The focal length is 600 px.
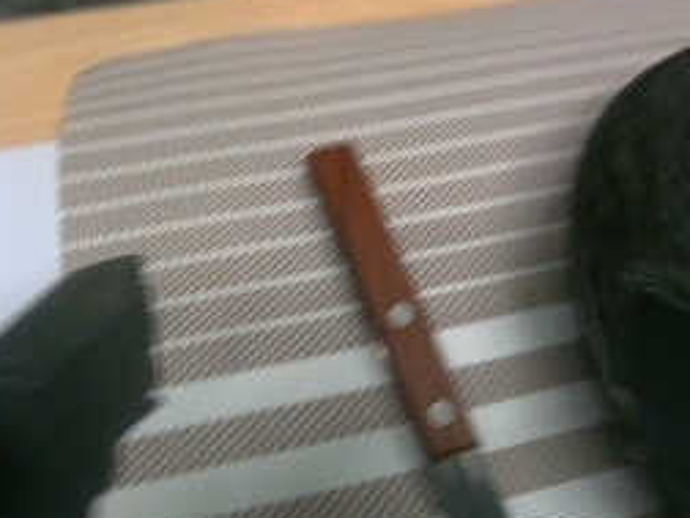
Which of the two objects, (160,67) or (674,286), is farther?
(160,67)

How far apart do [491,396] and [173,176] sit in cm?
11.7

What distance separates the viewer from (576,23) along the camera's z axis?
9.79 inches

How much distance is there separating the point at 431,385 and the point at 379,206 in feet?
0.18

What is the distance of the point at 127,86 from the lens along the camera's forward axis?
220mm

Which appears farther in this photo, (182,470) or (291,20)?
(291,20)

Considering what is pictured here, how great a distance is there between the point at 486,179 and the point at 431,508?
10.3cm

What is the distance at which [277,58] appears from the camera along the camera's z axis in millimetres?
230

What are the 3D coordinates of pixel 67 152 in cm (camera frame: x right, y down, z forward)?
(-9.2, -3.5, 19.5)

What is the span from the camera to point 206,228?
0.18 metres

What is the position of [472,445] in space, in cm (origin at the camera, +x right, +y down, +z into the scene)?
(2.9, 4.3, 13.8)

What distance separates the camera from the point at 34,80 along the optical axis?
23.8 centimetres

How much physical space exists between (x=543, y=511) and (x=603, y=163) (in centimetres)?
9.4

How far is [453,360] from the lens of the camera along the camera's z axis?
159mm

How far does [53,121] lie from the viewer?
0.737ft

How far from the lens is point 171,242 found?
0.581 feet

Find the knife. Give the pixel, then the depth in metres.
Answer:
[392, 305], 0.156 metres

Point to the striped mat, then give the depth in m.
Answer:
(214, 217), 0.182 m

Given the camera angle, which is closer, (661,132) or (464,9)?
(661,132)
